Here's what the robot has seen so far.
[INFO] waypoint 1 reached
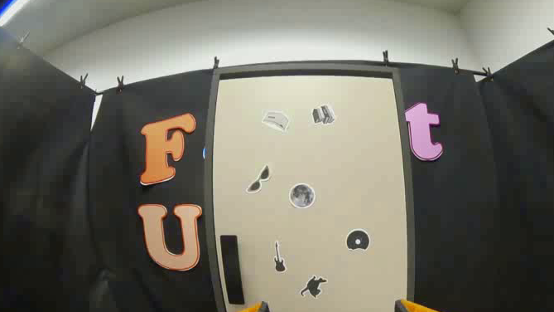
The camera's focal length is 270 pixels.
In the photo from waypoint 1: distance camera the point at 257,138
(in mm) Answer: 337
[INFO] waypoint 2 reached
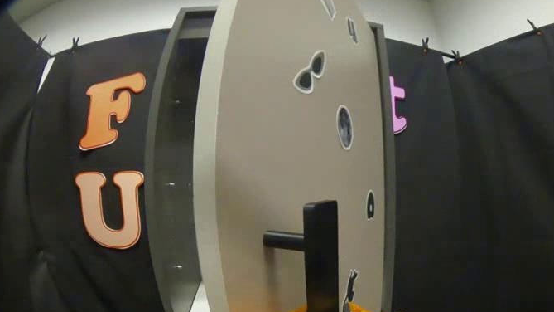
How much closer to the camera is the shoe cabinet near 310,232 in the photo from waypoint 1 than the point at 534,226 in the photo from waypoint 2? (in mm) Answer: 228
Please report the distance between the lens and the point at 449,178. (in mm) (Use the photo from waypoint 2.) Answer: 826
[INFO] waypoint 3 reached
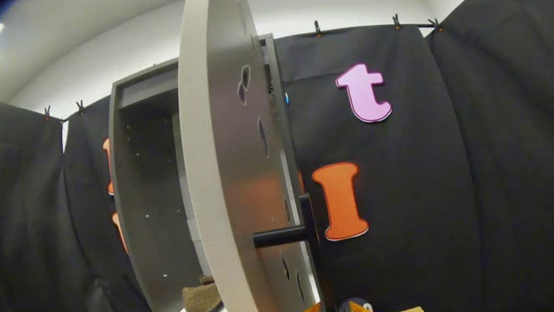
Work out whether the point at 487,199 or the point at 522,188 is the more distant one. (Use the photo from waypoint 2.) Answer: point at 487,199
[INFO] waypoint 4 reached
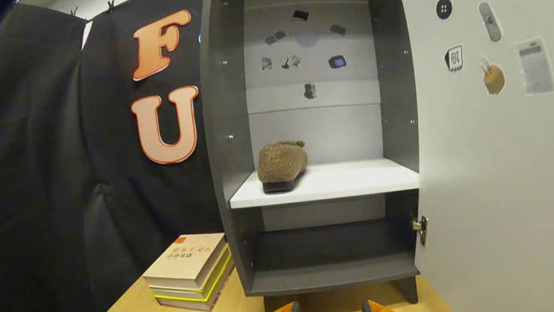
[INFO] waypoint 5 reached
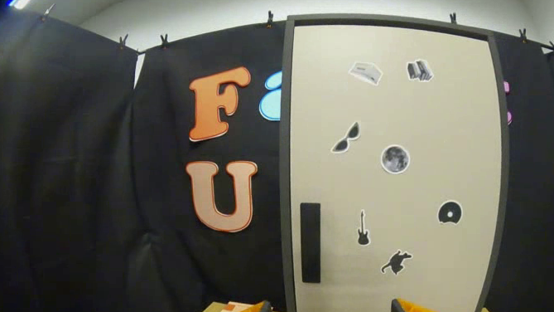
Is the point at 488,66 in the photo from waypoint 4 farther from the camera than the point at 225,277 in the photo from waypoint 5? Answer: No
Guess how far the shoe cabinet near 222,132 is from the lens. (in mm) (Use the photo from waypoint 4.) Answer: 454
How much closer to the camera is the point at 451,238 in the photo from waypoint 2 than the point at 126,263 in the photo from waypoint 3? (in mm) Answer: 157
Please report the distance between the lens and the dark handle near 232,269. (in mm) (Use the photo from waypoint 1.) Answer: 295
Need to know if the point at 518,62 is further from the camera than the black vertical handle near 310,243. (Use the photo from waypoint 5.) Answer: Yes
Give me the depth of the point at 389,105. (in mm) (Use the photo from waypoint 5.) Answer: 270
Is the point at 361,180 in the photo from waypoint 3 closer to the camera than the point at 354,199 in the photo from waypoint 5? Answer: No
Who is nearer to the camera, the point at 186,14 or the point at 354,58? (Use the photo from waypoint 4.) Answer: point at 354,58
